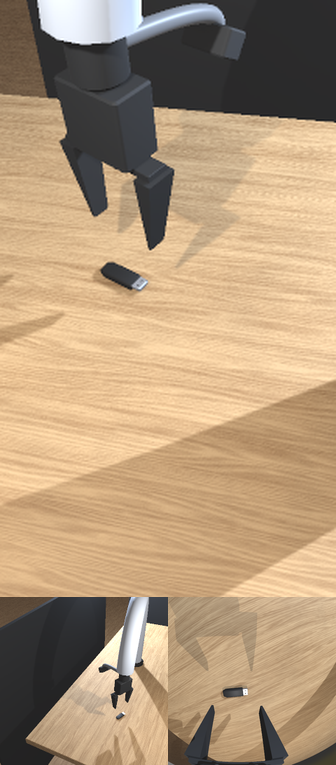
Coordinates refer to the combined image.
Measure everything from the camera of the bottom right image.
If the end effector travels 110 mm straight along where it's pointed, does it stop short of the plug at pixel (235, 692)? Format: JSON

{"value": false}

